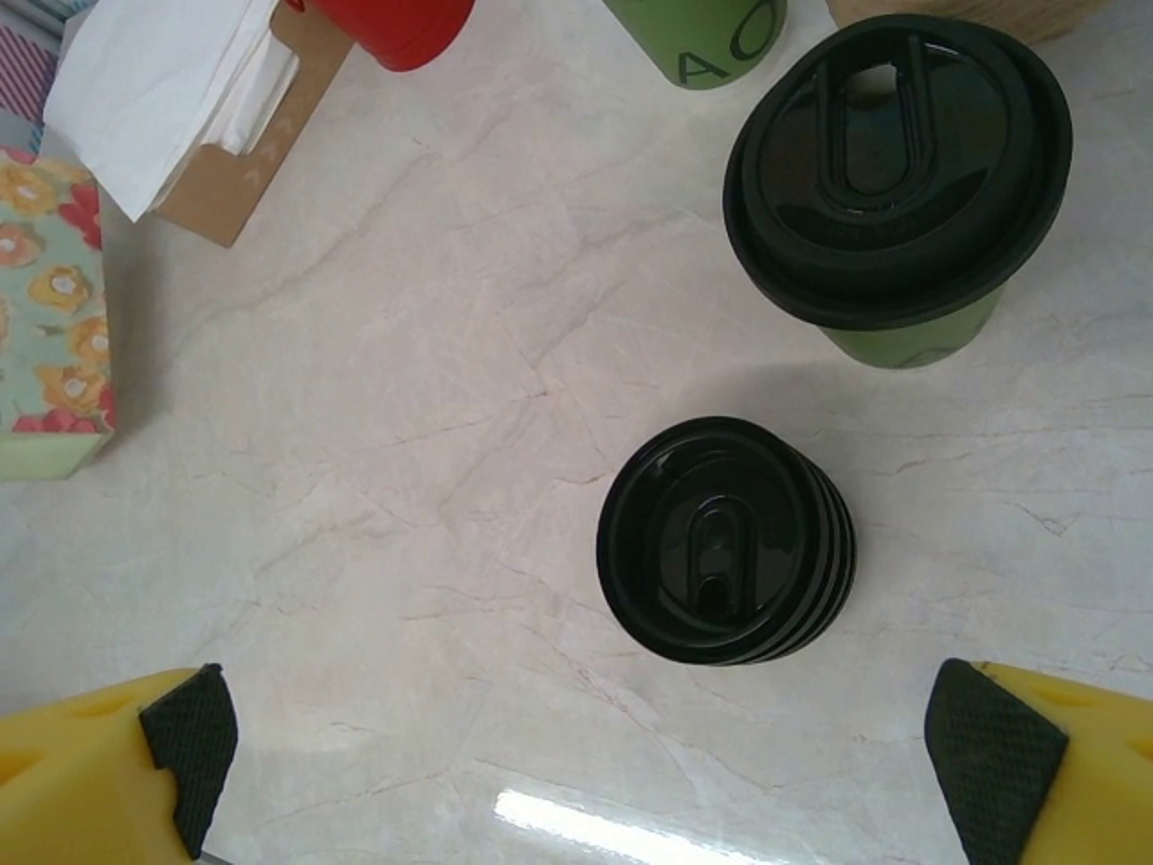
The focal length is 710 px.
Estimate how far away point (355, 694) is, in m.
0.394
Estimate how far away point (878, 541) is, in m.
0.280
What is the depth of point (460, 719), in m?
0.358
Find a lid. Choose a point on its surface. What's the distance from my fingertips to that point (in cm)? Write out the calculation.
Where the fingertips would meet: at (579, 702), depth ≈ 9.3 cm
Lid: at (890, 163), depth ≈ 18.6 cm
Forward = object depth − fingertip depth = 18.6 − 9.3 = 9.3 cm
Right of the fingertips ≈ 8.4 cm
Down from the fingertips ≈ -10.7 cm
Straight-line distance = √(forward² + right² + down²) = √(9.3² + 8.4² + (-10.7)²) = 16.5 cm
